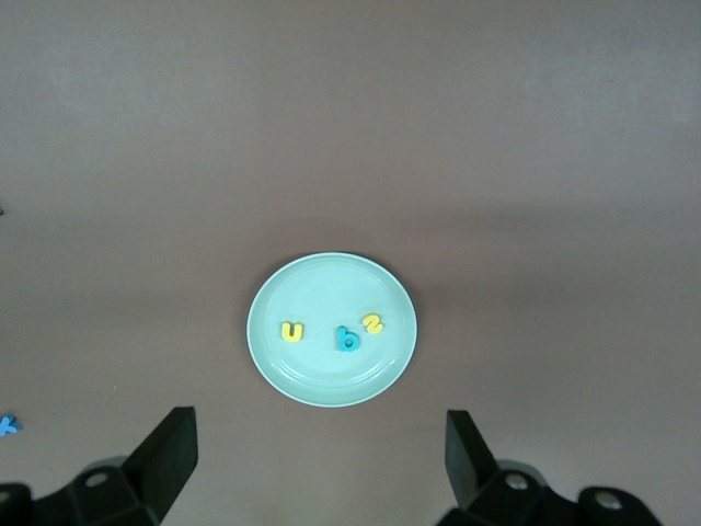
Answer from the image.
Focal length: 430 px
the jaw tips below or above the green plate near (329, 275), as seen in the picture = below
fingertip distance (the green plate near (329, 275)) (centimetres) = 33.5
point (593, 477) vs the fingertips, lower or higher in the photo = lower
